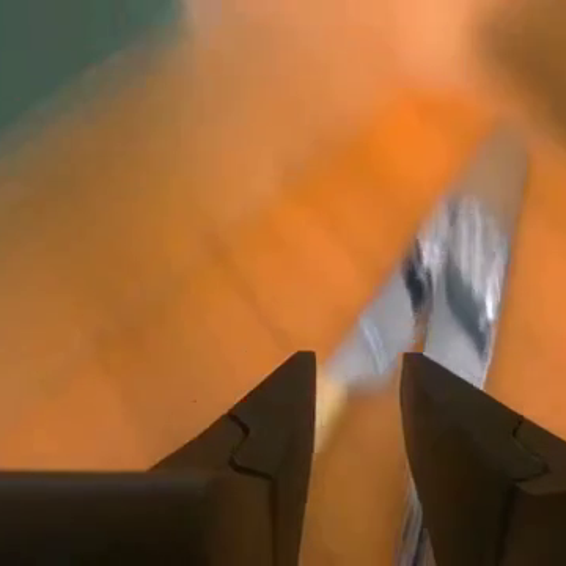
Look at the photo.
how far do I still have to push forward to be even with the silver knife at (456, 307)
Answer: 4.9 centimeters
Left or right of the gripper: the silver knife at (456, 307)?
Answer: right
